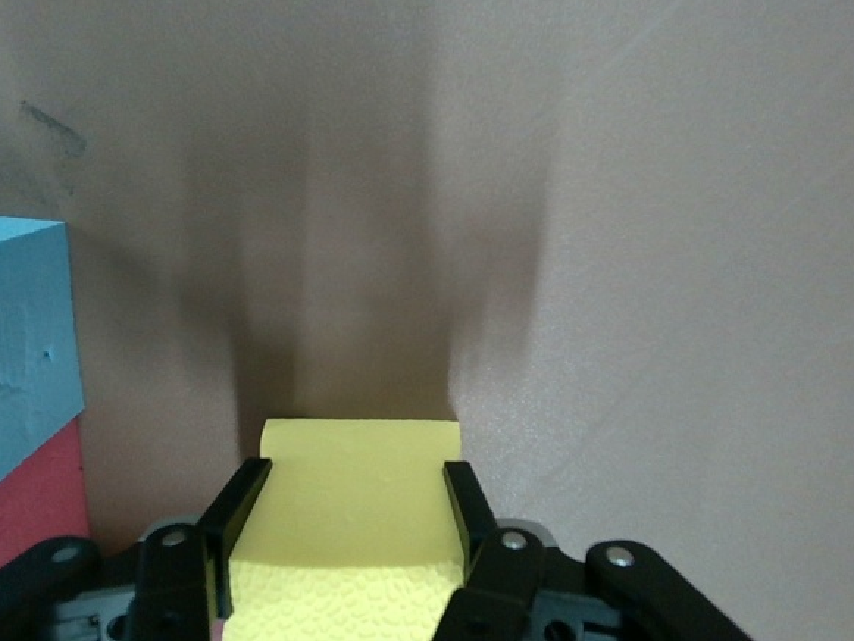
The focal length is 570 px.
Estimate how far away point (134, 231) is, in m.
0.163
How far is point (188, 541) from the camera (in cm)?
11.5
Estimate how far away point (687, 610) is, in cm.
9.3
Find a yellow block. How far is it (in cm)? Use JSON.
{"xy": [347, 553], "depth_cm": 12.6}
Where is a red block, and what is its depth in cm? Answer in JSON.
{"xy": [37, 505], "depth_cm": 16.5}
